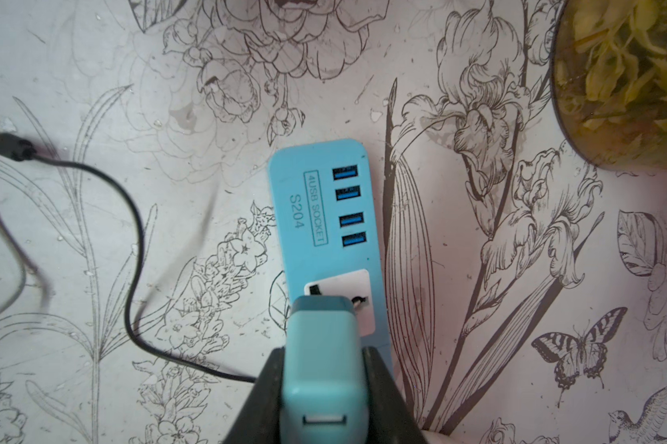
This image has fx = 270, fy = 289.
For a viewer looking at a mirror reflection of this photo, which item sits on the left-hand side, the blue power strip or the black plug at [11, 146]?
the blue power strip
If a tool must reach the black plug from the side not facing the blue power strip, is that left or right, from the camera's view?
left
